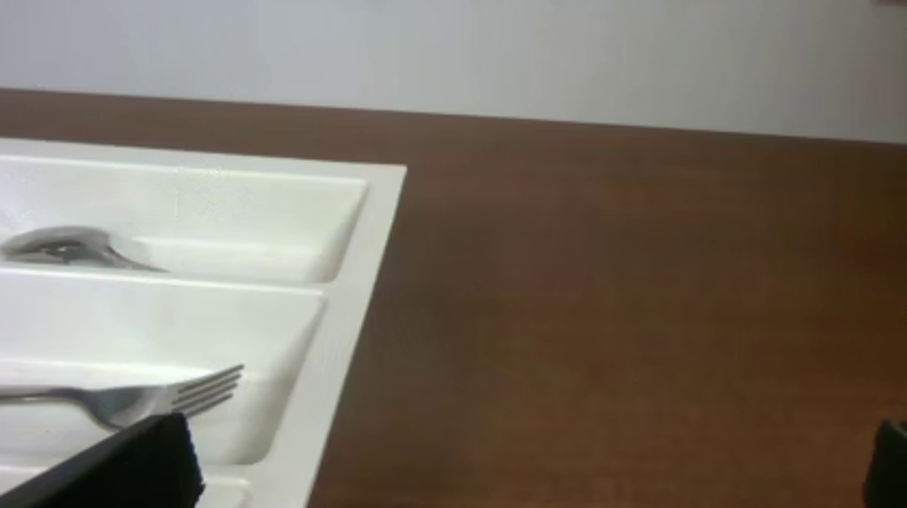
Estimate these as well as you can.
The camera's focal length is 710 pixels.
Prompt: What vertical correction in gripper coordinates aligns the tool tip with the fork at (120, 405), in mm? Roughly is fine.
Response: 140 mm down.

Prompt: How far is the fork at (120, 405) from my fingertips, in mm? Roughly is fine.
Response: 281 mm.

